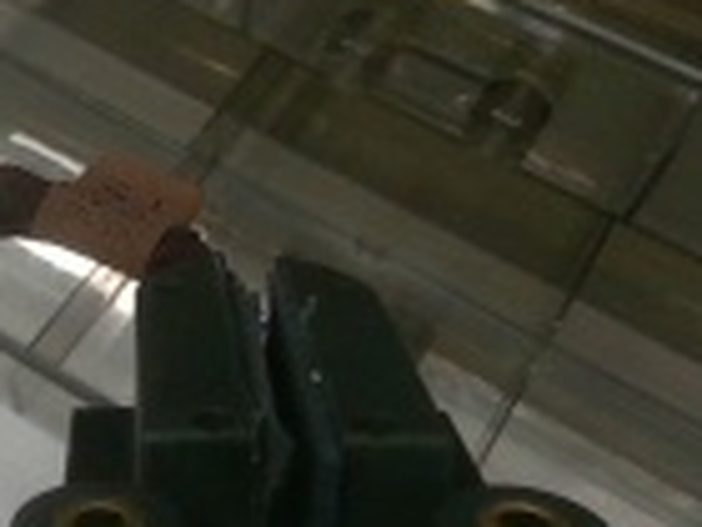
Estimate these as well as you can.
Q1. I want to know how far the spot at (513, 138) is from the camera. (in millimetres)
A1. That's 175 mm.

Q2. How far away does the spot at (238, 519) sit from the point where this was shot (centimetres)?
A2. I'd say 7.8 cm.

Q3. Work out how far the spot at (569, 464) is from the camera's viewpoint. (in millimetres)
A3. It's roughly 238 mm from the lens.

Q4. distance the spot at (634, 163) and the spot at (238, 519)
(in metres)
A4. Somewhere around 0.117 m.

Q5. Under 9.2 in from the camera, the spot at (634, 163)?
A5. Yes.

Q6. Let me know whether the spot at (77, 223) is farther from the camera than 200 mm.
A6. No.

